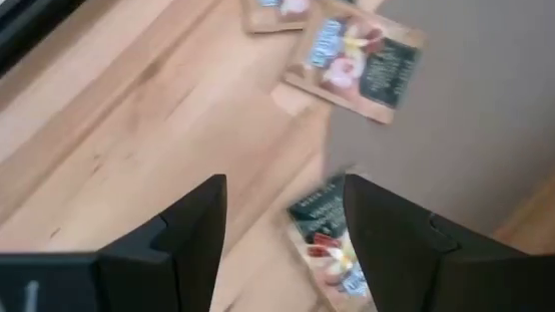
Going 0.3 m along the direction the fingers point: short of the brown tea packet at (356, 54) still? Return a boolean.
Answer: False
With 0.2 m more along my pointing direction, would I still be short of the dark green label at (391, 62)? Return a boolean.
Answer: False
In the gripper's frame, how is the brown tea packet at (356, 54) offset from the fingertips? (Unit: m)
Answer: In the gripper's frame, the offset from the fingertips to the brown tea packet at (356, 54) is 0.054 m to the right, 0.032 m up and 0.119 m forward.
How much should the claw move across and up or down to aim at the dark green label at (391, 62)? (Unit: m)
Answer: Go 0.077 m to the right and 0.027 m up.
